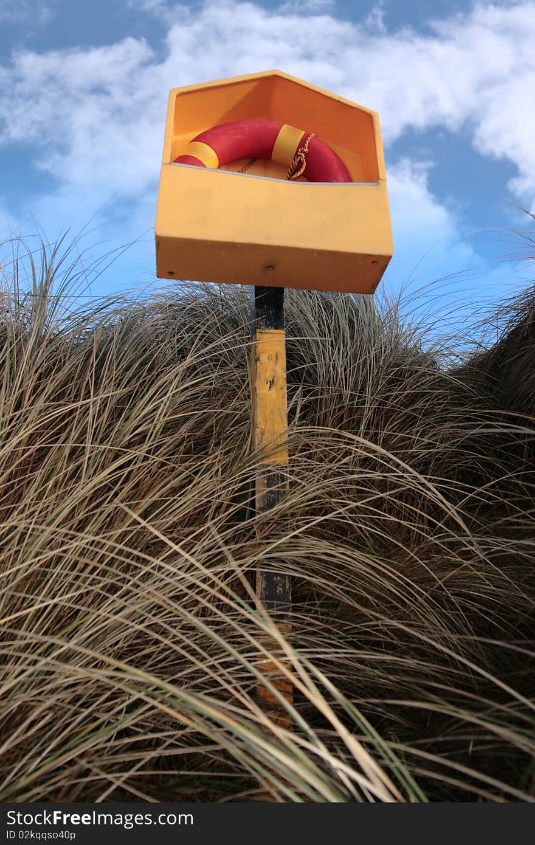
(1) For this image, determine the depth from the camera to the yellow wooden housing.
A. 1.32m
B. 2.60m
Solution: B. 2.60m
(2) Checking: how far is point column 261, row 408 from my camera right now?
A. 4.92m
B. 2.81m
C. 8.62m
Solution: B. 2.81m
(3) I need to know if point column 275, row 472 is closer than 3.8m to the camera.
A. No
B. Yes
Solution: B. Yes
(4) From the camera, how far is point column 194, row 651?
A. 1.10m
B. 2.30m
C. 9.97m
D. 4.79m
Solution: B. 2.30m
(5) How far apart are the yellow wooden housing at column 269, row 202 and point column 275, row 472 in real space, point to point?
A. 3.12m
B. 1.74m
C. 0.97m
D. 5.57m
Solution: C. 0.97m
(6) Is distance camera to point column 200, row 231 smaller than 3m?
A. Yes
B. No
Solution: A. Yes
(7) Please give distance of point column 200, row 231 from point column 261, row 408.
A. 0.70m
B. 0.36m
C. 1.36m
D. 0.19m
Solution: A. 0.70m
